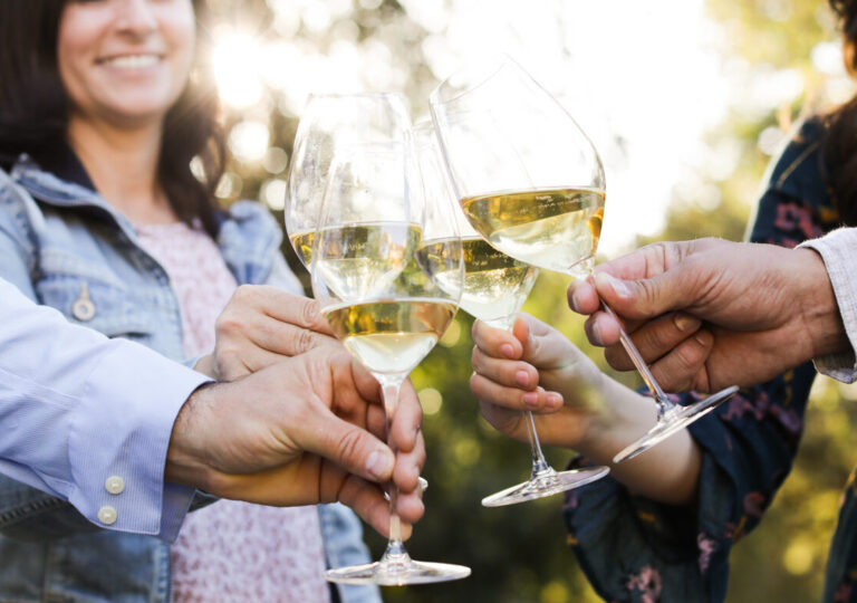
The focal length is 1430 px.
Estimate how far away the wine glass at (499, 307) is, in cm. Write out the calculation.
Edge pixels: (426, 117), (523, 504)
Actual size: about 20.1 cm
Size in pixels = sqrt((523 - 426)^2 + (504 - 117)^2) = 399 px
Distance = focal length * actual size / size in pixels = 1430 * 20.1 / 399 = 72.0 cm
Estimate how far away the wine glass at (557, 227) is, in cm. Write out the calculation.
Edge pixels: (462, 69), (679, 432)
Actual size: about 20.5 cm
Size in pixels = sqrt((679 - 462)^2 + (432 - 69)^2) = 423 px
Distance = focal length * actual size / size in pixels = 1430 * 20.5 / 423 = 69.3 cm
